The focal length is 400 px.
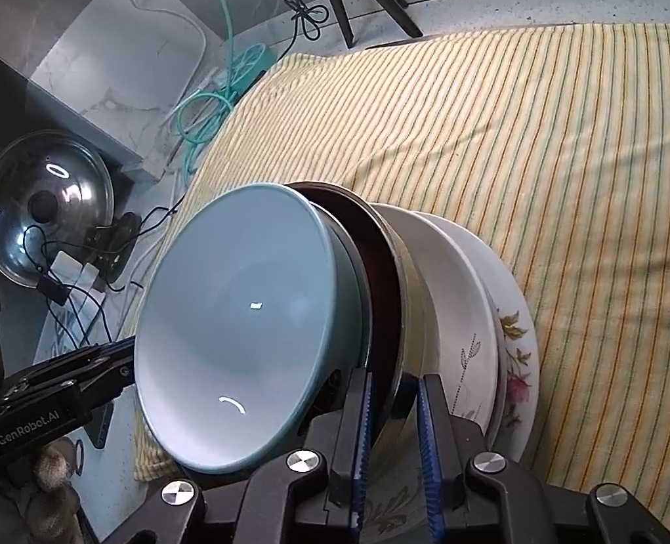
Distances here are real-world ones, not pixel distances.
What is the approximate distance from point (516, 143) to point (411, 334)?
0.594 feet

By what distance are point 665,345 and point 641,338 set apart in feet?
0.046

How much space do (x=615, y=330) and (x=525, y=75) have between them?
0.202 metres

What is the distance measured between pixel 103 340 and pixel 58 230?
0.840 feet

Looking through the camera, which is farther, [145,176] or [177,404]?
[145,176]

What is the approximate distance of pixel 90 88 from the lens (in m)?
0.549

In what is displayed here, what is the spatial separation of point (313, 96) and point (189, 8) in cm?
47.5

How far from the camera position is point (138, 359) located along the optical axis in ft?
0.537

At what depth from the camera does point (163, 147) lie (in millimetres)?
670

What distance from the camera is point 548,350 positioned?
0.599 feet

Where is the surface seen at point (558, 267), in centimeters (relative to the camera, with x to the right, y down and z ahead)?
(11.9, -0.3, 19.5)

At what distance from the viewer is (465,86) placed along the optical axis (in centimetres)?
28.8

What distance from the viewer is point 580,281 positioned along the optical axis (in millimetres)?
184

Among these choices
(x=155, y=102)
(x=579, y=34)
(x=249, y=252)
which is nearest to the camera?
(x=249, y=252)

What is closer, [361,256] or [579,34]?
[361,256]

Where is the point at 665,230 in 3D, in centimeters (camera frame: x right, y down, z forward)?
(17.3, -2.4, 16.1)

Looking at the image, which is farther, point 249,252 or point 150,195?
point 150,195

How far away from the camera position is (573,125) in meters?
0.218

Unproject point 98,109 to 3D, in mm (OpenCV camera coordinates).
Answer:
(-414, -276, 570)

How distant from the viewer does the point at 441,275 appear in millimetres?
178

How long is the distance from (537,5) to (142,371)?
475 mm

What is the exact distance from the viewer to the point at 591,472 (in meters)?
0.145

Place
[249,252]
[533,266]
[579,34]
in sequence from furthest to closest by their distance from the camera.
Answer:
[579,34], [533,266], [249,252]
